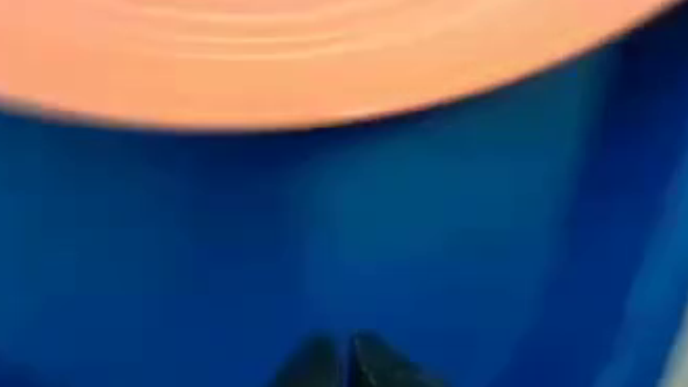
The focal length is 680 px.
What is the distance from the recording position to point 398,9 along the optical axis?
0.172 m

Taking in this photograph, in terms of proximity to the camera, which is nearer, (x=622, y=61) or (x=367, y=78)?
(x=367, y=78)

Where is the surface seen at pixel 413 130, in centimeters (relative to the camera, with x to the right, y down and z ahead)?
(2.0, -1.8, 20.4)

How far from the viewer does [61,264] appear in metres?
0.180

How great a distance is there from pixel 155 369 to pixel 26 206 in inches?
2.26

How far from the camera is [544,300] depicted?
215mm

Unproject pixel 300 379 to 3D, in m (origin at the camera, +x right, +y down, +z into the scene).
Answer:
(-0.006, 0.023, 0.083)

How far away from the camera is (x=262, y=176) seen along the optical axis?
0.636ft

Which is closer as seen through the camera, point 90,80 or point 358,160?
point 90,80

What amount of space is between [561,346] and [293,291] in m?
0.085

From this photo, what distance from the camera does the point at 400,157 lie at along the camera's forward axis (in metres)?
0.203

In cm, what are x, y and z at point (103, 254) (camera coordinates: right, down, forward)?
(-6.7, 1.7, 18.3)

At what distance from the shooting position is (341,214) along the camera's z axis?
0.653 feet

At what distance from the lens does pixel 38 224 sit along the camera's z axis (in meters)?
0.179

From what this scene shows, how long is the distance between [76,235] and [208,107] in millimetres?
60

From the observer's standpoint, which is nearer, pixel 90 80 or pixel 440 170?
pixel 90 80

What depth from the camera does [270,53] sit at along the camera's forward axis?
0.530 feet

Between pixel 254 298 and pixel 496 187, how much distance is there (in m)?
0.081

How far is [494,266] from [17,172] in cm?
14.1

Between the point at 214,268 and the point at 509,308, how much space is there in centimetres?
9.1

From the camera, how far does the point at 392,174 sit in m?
0.203
